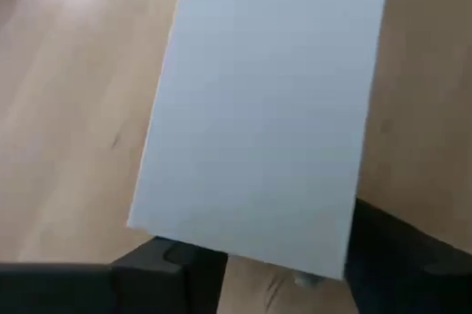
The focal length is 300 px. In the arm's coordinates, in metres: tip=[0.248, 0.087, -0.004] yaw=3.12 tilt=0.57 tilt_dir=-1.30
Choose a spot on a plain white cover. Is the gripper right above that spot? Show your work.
Plain white cover: pixel (246, 186)
Spot straight below the gripper: (279, 204)
Offset right in the image ≈ -0.003 m
Offset up in the image ≈ 0.003 m
Image right, in the arm's axes = (cos(yaw), sin(yaw)) = (cos(3.12), sin(3.12)) = (-1.000, 0.022)
Image up, in the arm's axes = (-sin(yaw), cos(yaw)) = (-0.022, -1.000)
Move = offset right × image right + offset up × image up = -0.003 × (-1.000, 0.022) + 0.003 × (-0.022, -1.000) = (0.003, -0.003) m
Target = tip + move = (0.248, 0.087) + (0.003, -0.003) = (0.251, 0.084) m
Length of the move = √(0.003² + (-0.003)²) = 0.004 m
Lined up (within 0.02 m)? 0.004 < 0.02, so yes
